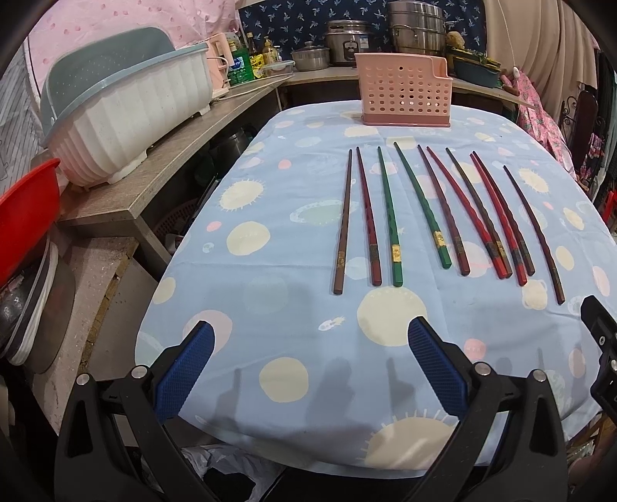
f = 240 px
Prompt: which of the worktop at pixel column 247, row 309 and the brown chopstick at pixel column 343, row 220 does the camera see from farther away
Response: I'd go with the brown chopstick.

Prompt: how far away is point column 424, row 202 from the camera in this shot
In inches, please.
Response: Point column 424, row 202 sits about 9.2 in away.

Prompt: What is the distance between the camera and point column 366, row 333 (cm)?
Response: About 16.1 cm.

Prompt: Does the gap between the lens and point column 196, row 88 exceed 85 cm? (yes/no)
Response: No

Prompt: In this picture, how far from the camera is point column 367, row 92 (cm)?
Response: Point column 367, row 92 sits about 35.5 cm away.

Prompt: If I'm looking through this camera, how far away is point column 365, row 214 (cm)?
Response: Looks like 24.1 cm.

